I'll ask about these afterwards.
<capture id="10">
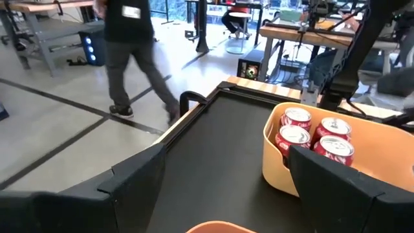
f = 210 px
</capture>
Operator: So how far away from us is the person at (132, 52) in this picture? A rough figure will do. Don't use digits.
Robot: five feet
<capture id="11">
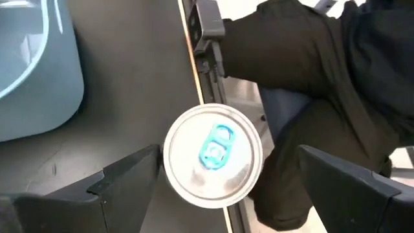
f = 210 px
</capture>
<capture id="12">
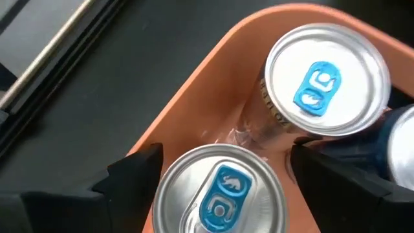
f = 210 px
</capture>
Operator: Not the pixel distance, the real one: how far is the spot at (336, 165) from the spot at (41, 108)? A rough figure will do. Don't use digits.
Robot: one foot
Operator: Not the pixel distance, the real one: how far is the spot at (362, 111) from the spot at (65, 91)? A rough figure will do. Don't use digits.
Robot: one foot
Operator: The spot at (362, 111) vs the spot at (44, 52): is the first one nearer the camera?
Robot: yes
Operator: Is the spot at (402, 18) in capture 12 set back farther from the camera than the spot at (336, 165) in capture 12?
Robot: yes
